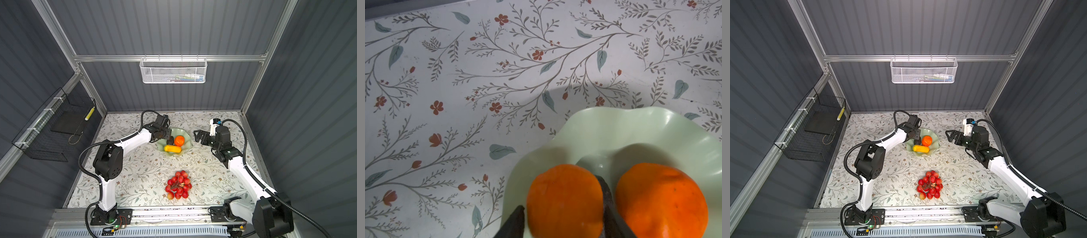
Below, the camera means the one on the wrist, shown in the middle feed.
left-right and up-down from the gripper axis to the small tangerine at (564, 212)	right by 0.1 cm / up by 1.0 cm
